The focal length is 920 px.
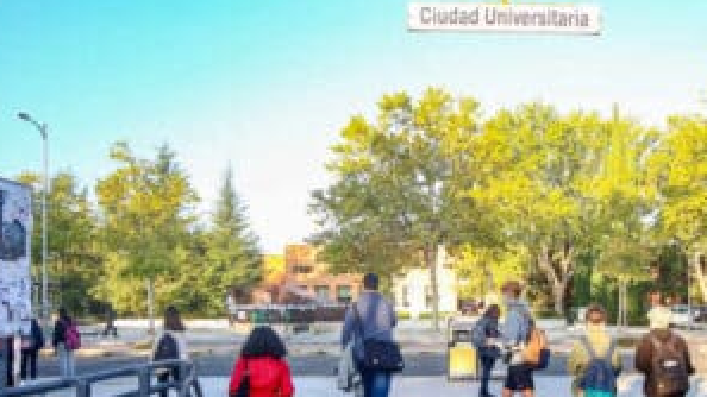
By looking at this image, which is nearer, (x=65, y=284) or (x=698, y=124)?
(x=698, y=124)

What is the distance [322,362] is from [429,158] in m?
16.1

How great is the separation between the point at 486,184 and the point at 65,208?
25.7 m

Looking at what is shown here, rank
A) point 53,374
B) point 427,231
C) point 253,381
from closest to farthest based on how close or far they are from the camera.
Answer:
point 253,381 → point 53,374 → point 427,231

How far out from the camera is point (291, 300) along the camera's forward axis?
223 ft

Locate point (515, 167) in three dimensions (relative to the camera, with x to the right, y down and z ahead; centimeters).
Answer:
(915, -176, 5118)

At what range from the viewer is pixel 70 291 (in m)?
55.4

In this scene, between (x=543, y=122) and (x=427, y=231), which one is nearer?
(x=427, y=231)

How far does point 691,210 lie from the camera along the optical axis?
4411cm

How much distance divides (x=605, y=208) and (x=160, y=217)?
2455 centimetres

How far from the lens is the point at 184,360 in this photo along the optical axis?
10.3 meters

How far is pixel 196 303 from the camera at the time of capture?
60.0 meters

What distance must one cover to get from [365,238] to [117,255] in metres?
15.6

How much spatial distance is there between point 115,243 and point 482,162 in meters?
20.2

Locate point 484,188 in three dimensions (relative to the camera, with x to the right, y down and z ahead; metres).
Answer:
(6.25, -0.46, 43.29)

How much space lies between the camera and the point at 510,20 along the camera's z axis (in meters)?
5.85

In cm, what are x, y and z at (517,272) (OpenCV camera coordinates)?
(1043, 467, 5738)

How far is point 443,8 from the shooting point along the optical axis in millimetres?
5851

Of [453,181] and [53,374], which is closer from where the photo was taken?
[53,374]

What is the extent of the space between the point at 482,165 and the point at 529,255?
14890 mm

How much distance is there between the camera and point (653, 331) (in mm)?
8305

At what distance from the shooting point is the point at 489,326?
14351 millimetres

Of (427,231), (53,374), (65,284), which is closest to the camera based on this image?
(53,374)
